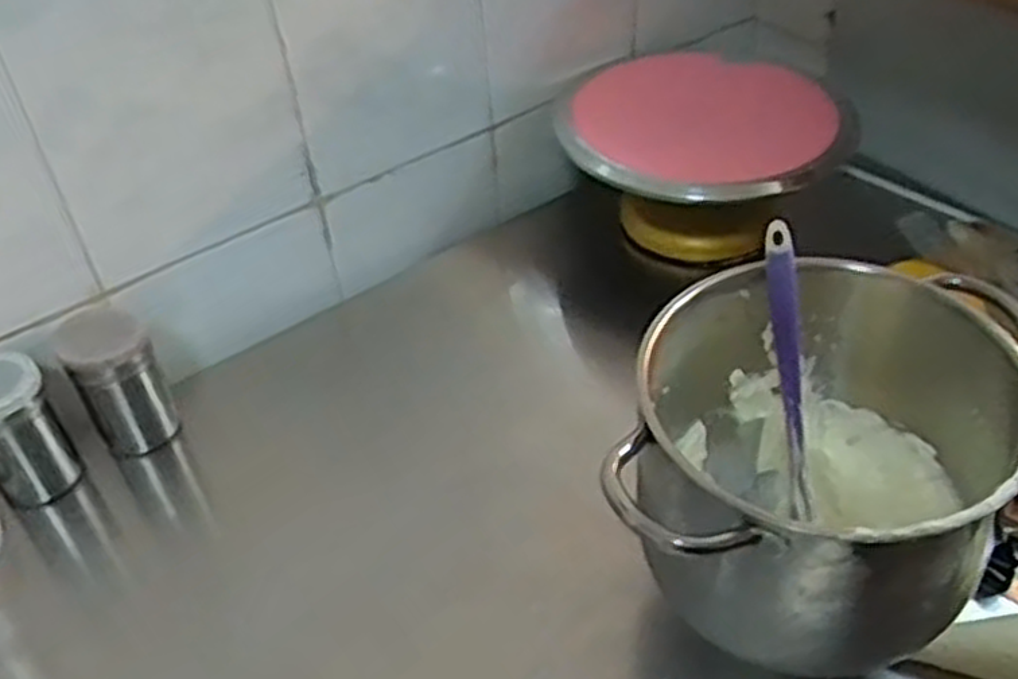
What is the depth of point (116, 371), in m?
0.80
